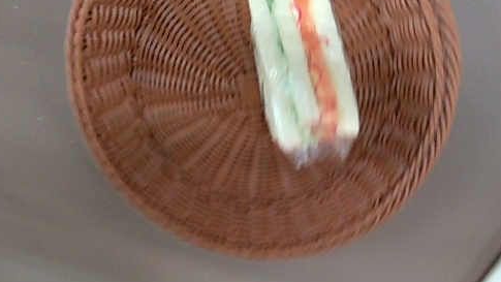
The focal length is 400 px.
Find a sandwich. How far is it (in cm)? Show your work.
Location: (300, 57)
Opposite edges: (256, 61), (341, 40)
Size in the image = √((341 - 256)² + (61 - 40)²) = 88 px
Physical size ≈ 5.3 cm
Distance from the camera = focal length · physical size / size in the image = 400 · 5.3 / 88 = 24.1 cm
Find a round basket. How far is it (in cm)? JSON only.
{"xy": [201, 131], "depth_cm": 36.5}
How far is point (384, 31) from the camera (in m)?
0.306
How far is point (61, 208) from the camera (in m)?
0.436
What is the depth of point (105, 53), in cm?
31.7
